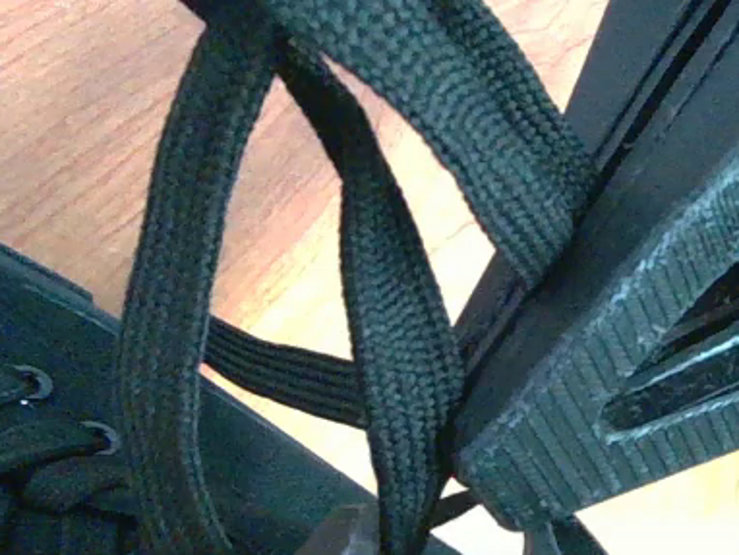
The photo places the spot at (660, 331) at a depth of seven centimetres.
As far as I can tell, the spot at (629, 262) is seven centimetres from the camera.
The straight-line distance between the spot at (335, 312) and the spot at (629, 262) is fifteen centimetres.
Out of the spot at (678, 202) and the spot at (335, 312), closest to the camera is the spot at (678, 202).
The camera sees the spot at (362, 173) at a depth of eight centimetres.
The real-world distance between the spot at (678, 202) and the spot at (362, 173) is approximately three centimetres.
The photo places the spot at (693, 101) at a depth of seven centimetres.
